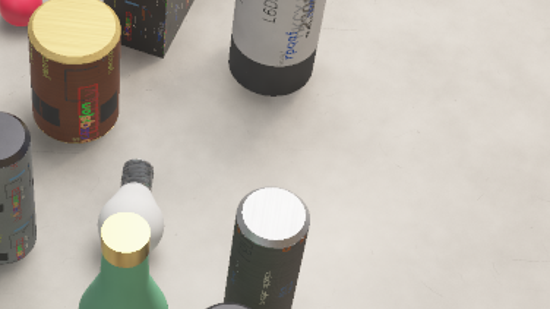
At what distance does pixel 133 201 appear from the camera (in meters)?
1.081

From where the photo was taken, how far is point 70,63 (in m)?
1.089

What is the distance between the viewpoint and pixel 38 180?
3.763 ft

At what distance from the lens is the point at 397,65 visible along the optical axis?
4.151ft

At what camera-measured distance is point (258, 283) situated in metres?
1.012

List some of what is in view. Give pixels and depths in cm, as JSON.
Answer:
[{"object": "can", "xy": [268, 254], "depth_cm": 98.1}]

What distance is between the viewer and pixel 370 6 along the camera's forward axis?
130.6cm
